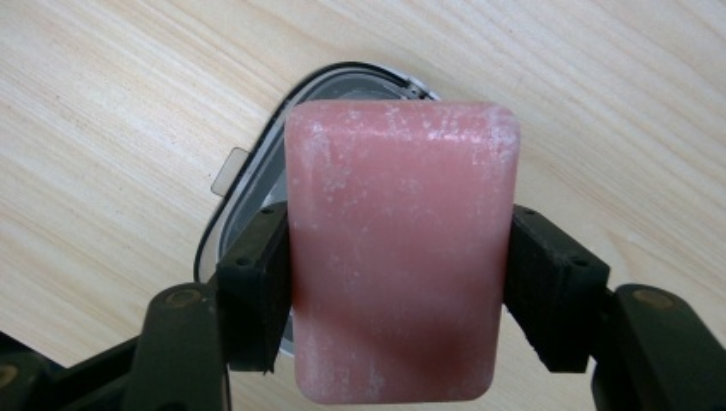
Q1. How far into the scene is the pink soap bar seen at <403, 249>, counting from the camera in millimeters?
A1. Approximately 82 mm.

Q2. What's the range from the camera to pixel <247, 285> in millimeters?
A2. 70 mm or so.

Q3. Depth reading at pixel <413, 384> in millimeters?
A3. The depth is 90 mm.

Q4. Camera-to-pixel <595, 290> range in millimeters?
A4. Around 69 mm.

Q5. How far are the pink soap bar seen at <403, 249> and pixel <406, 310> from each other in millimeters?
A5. About 15 mm apart.

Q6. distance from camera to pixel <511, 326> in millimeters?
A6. Approximately 212 mm.

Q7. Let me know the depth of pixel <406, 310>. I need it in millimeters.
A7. Around 85 mm.

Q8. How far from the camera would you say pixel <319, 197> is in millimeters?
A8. Roughly 79 mm from the viewpoint.

